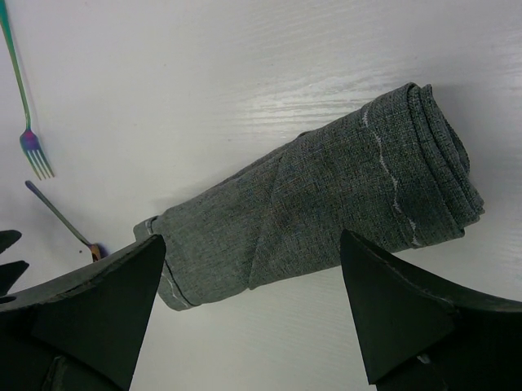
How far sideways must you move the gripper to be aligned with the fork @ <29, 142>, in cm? 28.2 cm left to line up with the fork @ <29, 142>.
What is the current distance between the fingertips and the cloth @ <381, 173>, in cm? roughly 7.4 cm
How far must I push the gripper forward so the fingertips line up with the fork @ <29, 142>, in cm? About 22.6 cm.
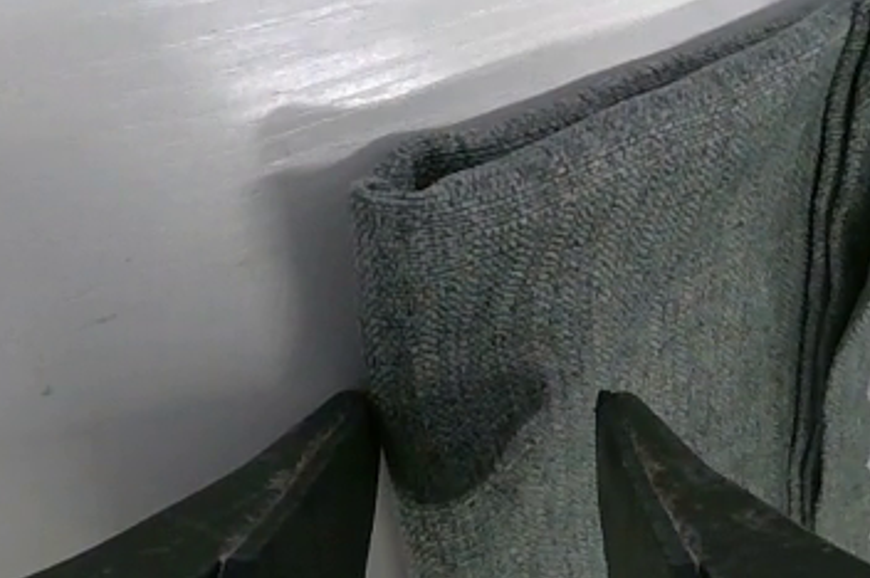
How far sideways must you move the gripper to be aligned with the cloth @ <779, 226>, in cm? 5.5 cm right to line up with the cloth @ <779, 226>.
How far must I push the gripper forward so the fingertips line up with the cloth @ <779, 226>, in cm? About 4.6 cm.
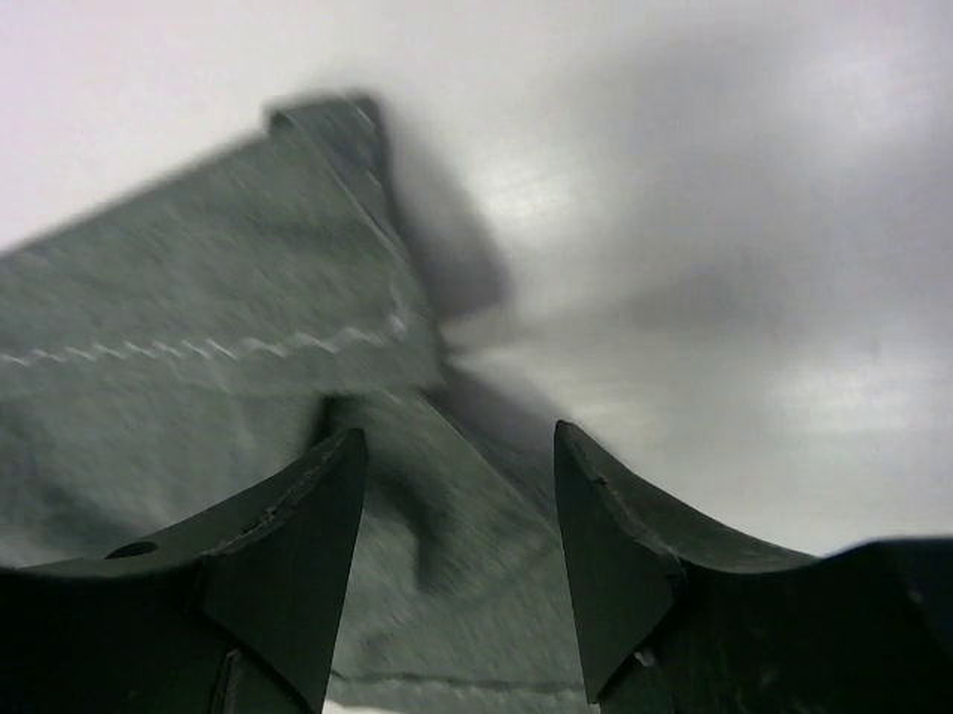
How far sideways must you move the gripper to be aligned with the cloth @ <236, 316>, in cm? 9.0 cm left to line up with the cloth @ <236, 316>.
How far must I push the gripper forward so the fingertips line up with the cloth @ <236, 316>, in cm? About 8.1 cm.
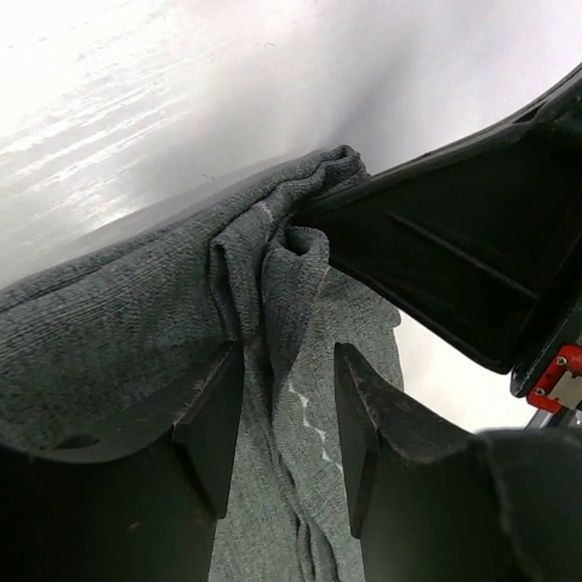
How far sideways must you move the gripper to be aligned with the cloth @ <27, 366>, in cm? 6.3 cm left to line up with the cloth @ <27, 366>.
